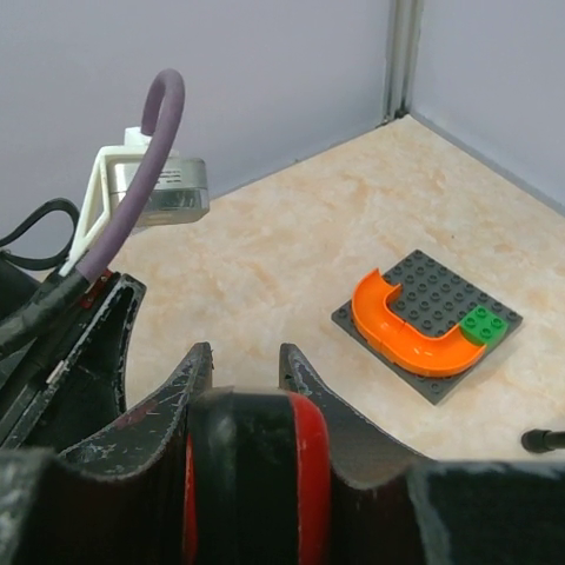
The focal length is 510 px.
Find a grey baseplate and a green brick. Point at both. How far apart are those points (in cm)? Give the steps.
Grey baseplate: at (438, 297), depth ≈ 49.5 cm
Green brick: at (483, 326), depth ≈ 45.2 cm
Gap across the image ≈ 3.6 cm
Depth gap = 49.5 - 45.2 = 4.3 cm
Straight-line distance = √(gap across the image² + depth gap²) = √(3.6² + 4.3²) = 5.6 cm
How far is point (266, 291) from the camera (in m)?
0.541
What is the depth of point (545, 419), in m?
0.421
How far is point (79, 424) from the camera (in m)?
0.194
